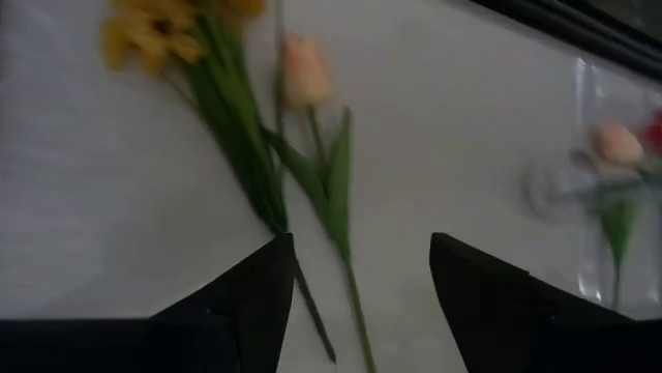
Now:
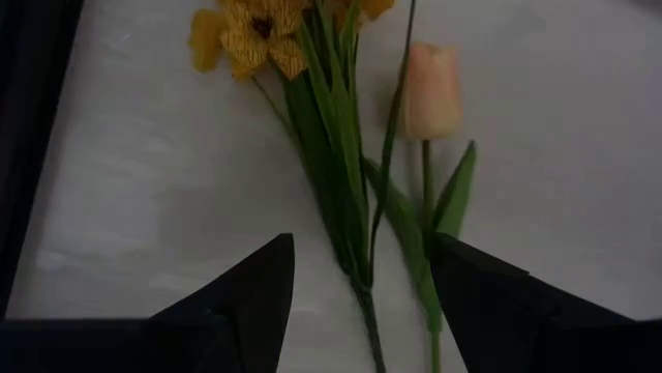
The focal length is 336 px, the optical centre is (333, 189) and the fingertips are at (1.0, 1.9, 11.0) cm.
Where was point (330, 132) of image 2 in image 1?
[233, 111]
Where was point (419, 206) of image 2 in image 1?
[315, 162]
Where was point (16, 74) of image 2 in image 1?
out of view
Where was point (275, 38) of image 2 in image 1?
[174, 35]
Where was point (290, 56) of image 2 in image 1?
[188, 47]
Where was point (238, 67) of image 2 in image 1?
[145, 63]
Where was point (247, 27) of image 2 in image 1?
[150, 28]
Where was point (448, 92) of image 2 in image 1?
[317, 69]
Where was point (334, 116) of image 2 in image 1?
[234, 98]
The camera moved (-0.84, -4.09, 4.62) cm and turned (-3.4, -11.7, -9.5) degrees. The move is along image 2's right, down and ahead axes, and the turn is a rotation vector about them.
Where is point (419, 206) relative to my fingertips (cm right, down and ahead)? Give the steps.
In image 1: (315, 162)
Lens distortion: small
With the camera's turn undone = (315, 162) rotated by (3.4, 11.7, 9.5) degrees = (390, 145)
Shift in y = 145 - 206 = -61 px
Pixels from centre = 145 - 189 = -44 px
Depth = (focal length × move down - pixels from centre × move ahead) / shift = (336 × (-4.09) - (-44) × 4.62) / (-61) = (-1374.24 - (-203.28)) / (-61) = -1170.96 / (-61) = 19.2 cm
Right of the camera = (x - centre x) × depth / focal length = (419 - 333) × 19.2 / 336 = 4.9 cm
Down from the camera = (y - centre y) × depth / focal length = (206 - 189) × 19.2 / 336 = 1.0 cm
Offset = (right, down, depth) - fingertips = (4.9, 1.0, 19.2) - (1.0, 1.9, 11.0) = (3.9, -0.9, 8.2) cm
If I closed now, would that point be between the fingertips? no
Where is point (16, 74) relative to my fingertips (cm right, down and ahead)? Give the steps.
In image 1: out of view, so can't triangulate
Estimated depth ≈ 13.9 cm
Right of the camera ≈ -13.3 cm
Down from the camera ≈ -4.8 cm
Offset = (right, down, depth) - fingertips = (-13.3, -4.8, 13.9) - (1.0, 1.9, 11.0) = (-14.3, -6.7, 2.9) cm
If I closed now, would that point be between the fingertips? no
